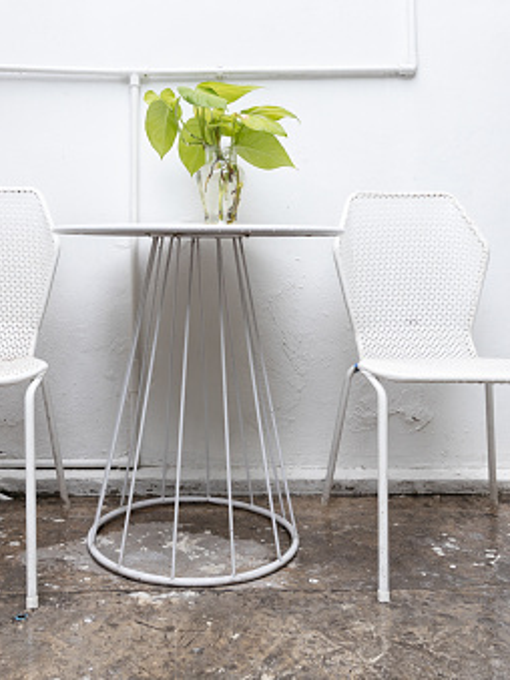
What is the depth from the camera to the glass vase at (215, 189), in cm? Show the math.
Opposite edges: (215, 146), (222, 223)
True size parallel to the image plane ≈ 21.7 cm
Size in the image = √((222 − 215)² + (223 − 146)²) = 77 px
Focal length ≈ 650 px
Distance = focal length × true size ÷ size in the image = 650 × 21.7 ÷ 77 = 183.2 cm
